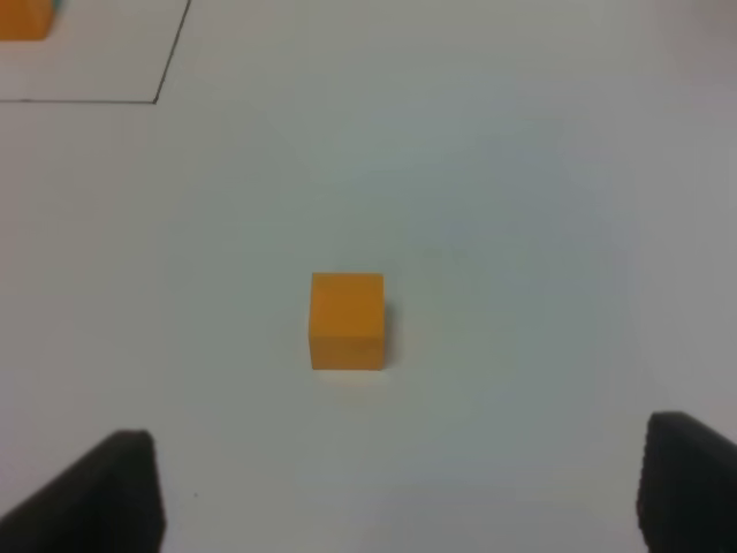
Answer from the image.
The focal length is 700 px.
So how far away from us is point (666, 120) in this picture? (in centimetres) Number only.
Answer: 51.9
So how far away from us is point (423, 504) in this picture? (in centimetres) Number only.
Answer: 34.4
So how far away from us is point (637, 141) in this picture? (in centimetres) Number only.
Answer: 50.6
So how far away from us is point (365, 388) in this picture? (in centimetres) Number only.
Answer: 38.1
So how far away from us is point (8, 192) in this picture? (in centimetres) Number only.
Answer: 46.2
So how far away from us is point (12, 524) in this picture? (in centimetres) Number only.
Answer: 8.8
